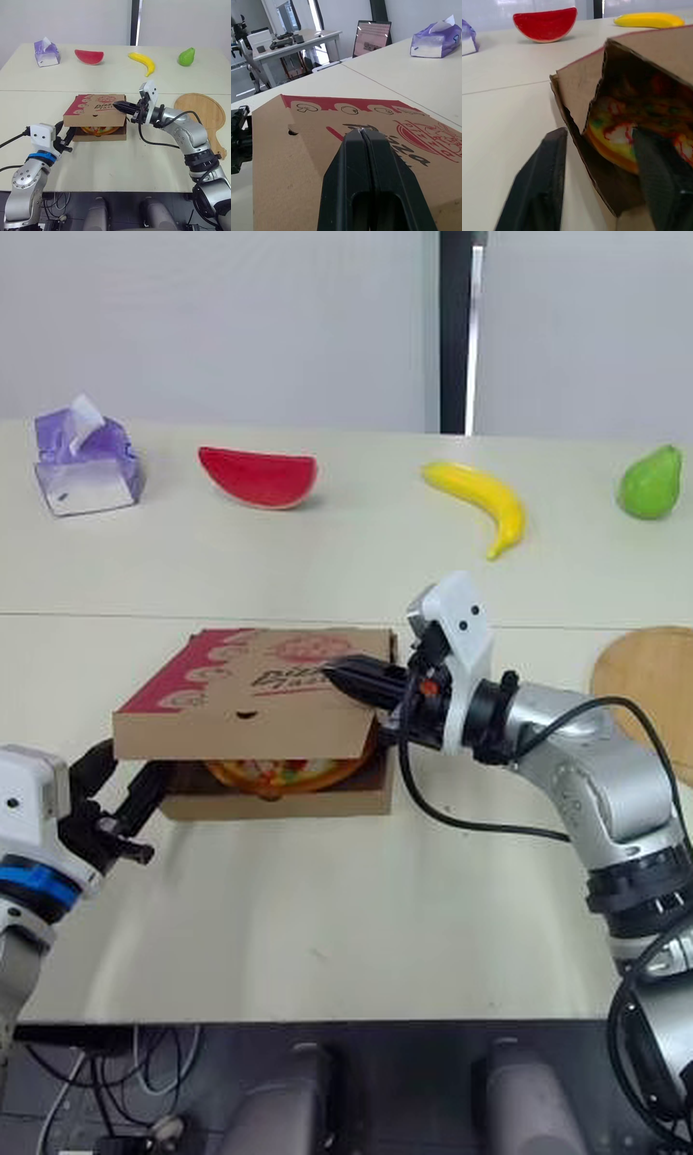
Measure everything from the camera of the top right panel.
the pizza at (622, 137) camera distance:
160 millimeters.
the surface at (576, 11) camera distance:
425 millimeters.
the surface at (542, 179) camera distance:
61 millimeters.
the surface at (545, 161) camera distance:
67 millimeters.
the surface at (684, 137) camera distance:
159 millimeters.
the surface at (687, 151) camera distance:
149 millimeters.
